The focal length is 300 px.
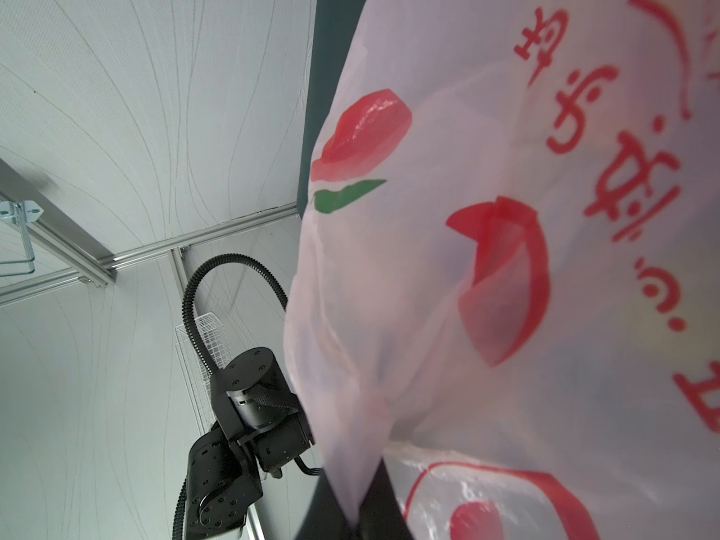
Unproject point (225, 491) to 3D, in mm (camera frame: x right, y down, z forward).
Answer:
(-144, 220, 317)

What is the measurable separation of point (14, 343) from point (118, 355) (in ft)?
0.773

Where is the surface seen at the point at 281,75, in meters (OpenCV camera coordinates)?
(-0.158, -0.363, 0.591)

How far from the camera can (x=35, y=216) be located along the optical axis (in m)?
0.502

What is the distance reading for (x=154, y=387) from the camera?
0.751 m

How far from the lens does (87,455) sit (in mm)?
678

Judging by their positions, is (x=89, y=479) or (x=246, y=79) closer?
(x=246, y=79)

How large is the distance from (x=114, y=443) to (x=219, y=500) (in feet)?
1.988

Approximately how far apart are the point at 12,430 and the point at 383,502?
1042 millimetres

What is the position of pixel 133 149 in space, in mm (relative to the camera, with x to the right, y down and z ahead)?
(-440, -218, 558)

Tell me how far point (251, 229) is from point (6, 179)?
55.4 cm

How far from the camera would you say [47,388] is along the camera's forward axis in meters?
0.693

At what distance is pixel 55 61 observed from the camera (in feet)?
1.273

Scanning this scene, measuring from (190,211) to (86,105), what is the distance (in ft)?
1.183

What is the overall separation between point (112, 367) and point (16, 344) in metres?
0.229

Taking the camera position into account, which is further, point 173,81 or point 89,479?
point 89,479

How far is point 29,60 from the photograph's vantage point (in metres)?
0.373

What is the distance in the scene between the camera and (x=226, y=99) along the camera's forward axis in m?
0.573

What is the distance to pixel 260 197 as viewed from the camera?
912 mm

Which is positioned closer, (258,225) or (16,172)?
(16,172)

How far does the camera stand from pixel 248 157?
2.423 ft
